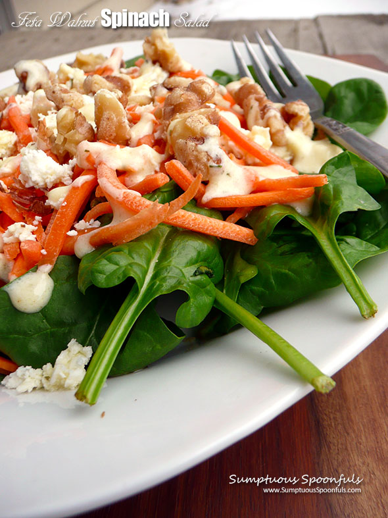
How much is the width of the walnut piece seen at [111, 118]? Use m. Roughly 0.011 metres
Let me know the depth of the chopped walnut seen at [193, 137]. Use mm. Roughly 243 millimetres
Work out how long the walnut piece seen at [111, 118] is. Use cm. Roughly 2.0 centimetres
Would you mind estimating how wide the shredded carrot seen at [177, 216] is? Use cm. Roughly 0.5 centimetres
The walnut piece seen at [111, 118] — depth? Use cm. Roughly 25.0 centimetres
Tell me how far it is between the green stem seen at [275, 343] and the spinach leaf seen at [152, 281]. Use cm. Roughly 4.2 centimetres
